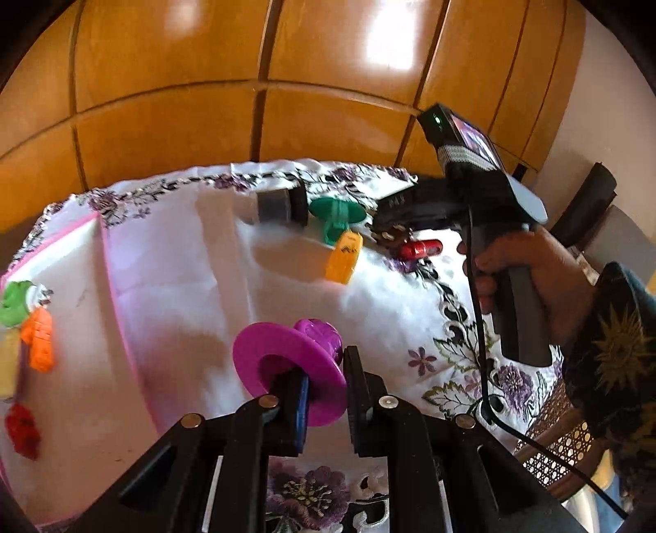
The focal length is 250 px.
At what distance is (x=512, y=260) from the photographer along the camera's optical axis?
0.13m

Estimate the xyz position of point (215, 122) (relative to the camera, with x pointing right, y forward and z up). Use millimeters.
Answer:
(-204, 360, 304)

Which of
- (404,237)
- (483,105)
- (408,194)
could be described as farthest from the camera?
(483,105)

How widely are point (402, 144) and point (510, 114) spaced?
0.56 m

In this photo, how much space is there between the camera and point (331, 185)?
39.6 centimetres

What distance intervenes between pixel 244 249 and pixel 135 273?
4.67 inches

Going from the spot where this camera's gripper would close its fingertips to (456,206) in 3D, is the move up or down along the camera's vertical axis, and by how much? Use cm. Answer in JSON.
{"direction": "up", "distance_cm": 8.8}

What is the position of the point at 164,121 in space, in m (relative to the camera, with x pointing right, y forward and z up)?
(-0.290, 0.309, 0.296)

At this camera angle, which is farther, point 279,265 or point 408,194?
point 279,265

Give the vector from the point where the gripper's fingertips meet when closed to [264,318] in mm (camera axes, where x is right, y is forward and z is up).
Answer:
(-50, 68, 9)

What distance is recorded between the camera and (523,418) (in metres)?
0.17

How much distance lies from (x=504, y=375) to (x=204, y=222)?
14.66 inches

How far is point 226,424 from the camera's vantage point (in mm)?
68

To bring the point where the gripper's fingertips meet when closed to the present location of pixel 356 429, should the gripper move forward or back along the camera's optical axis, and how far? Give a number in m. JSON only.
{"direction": "back", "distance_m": 0.061}

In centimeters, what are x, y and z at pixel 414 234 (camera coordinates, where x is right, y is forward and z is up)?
(12.7, 33.9, 7.4)

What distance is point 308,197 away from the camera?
0.35 m

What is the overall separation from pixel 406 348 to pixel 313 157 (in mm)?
465

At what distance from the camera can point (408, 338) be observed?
0.705 feet

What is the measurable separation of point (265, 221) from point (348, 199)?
0.16m

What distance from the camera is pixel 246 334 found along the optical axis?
0.10 metres

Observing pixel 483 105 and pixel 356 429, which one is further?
pixel 483 105

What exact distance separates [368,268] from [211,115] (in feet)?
1.30

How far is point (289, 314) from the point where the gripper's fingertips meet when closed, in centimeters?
8.5

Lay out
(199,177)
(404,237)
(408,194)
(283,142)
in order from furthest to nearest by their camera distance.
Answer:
1. (283,142)
2. (199,177)
3. (404,237)
4. (408,194)

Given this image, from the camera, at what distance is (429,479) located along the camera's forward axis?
0.04 meters

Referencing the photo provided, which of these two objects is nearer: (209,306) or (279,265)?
(209,306)

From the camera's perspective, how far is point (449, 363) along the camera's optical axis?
20.1 centimetres
